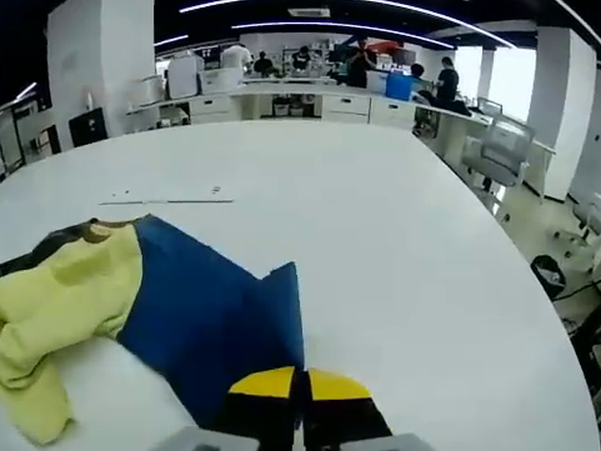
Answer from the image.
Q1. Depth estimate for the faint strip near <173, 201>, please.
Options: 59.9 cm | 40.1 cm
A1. 40.1 cm

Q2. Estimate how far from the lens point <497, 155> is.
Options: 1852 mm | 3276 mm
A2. 1852 mm

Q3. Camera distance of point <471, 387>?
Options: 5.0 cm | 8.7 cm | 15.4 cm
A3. 15.4 cm

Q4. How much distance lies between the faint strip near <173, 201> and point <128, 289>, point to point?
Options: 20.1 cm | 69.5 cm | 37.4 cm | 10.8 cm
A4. 20.1 cm

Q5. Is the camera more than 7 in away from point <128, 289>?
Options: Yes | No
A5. Yes

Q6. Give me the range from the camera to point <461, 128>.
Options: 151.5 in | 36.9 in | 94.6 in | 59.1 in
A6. 94.6 in

